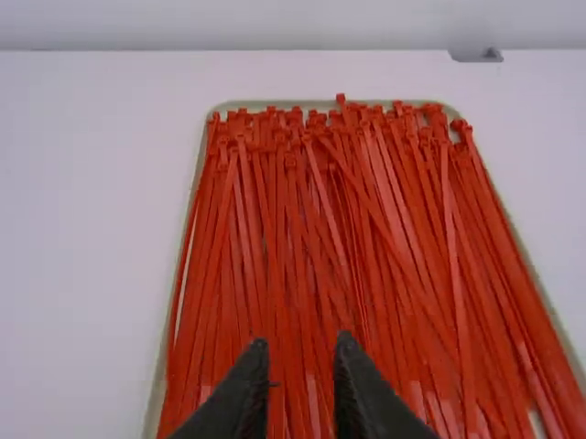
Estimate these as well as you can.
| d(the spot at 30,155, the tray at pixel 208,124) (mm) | 168 |
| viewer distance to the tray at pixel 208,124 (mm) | 355 |
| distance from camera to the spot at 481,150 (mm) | 353 |
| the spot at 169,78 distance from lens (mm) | 419 |
